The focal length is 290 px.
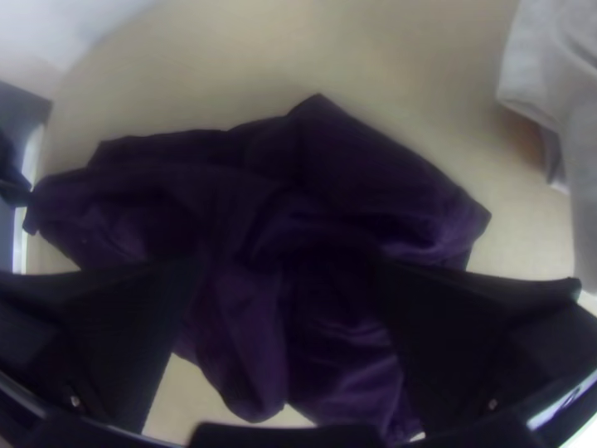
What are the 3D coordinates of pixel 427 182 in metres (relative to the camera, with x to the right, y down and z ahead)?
(0.057, -0.017, 0.115)

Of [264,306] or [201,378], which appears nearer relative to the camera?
[264,306]

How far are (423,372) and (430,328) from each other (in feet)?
0.05

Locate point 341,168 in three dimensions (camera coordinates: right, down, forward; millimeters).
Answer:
(20, -25, 127)

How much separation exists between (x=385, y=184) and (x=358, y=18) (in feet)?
0.47

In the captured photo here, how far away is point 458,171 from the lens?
0.451 feet

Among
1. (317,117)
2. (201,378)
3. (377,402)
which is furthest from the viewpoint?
(201,378)

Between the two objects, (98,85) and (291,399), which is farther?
(98,85)

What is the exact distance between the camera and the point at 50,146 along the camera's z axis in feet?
1.46

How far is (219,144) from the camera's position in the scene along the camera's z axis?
190 mm

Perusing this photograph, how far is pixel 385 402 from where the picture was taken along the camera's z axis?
0.11 m

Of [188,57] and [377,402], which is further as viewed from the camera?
[188,57]

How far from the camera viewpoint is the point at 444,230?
0.11 meters

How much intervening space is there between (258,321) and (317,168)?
0.08m

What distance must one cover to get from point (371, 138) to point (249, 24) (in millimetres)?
180

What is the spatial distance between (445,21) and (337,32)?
0.08 metres

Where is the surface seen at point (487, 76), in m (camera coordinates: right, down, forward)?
(0.118, -0.086, 0.129)

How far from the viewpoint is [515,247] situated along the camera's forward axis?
12.1cm

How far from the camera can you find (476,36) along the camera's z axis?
13.1cm

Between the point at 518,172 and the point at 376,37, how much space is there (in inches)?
5.09

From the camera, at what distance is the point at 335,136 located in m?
0.14

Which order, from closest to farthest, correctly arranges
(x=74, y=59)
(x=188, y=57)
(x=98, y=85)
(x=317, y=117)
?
(x=317, y=117)
(x=188, y=57)
(x=98, y=85)
(x=74, y=59)

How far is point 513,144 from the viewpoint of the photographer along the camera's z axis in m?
0.12
